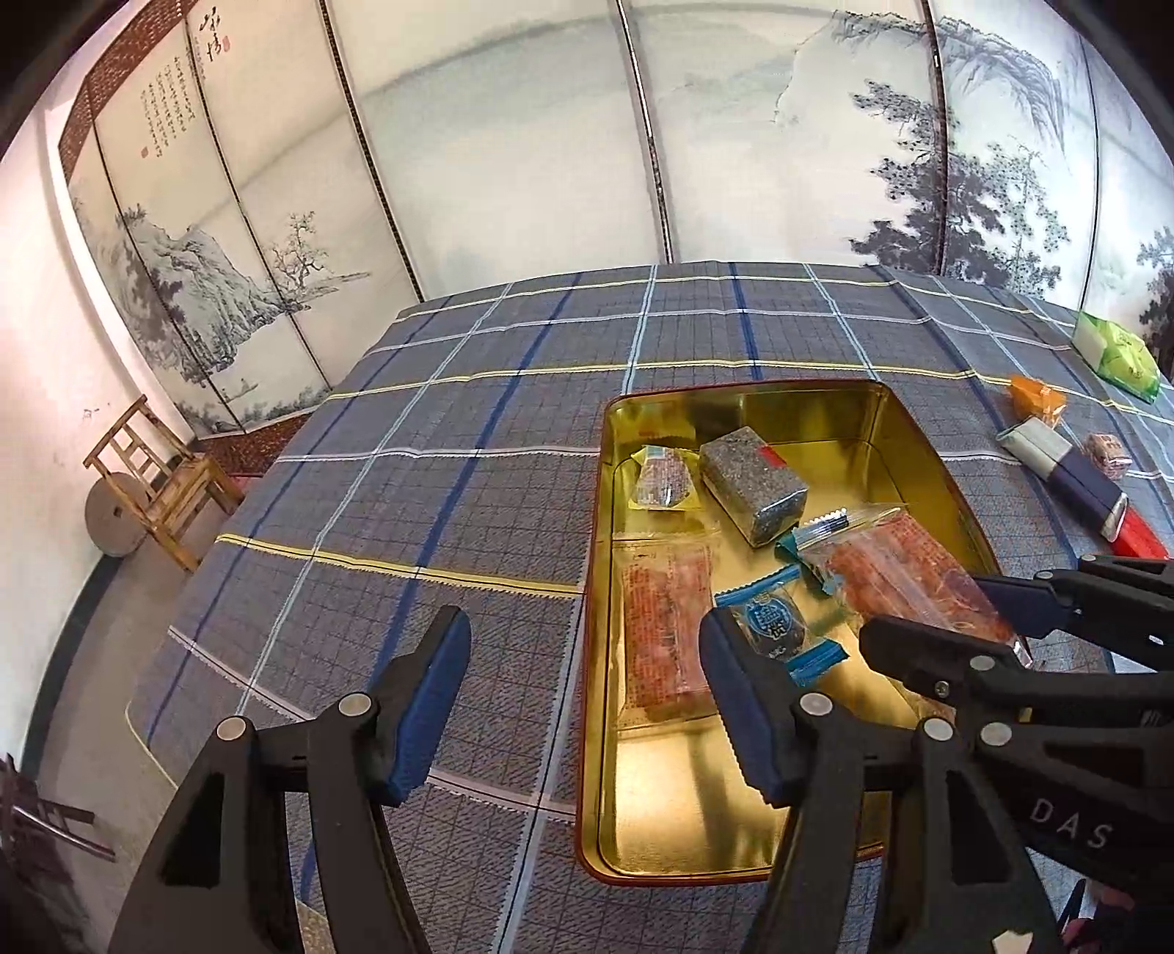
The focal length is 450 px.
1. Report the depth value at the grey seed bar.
212 mm
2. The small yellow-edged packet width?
29 mm
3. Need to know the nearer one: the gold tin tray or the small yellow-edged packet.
the gold tin tray
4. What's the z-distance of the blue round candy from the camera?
167 mm
